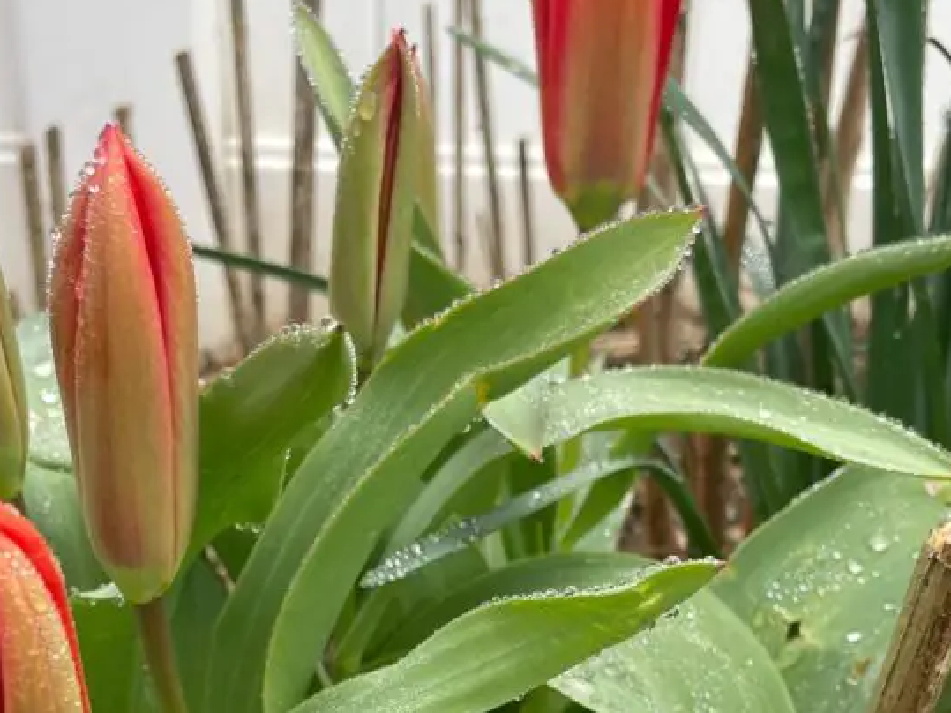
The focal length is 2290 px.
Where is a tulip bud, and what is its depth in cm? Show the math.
Location: (129, 366)
Endpoints: (112, 124), (143, 600)
Apparent size = √((143 − 112)² + (600 − 124)²) = 477 px
True size ≈ 5.7 cm
Depth = focal length × true size / apparent size = 2290 × 5.7 / 477 = 27.4 cm
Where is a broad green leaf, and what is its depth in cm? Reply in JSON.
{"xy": [399, 457], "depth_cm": 32.2}
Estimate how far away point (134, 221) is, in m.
0.264
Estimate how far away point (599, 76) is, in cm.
34.3
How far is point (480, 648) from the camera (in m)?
0.300
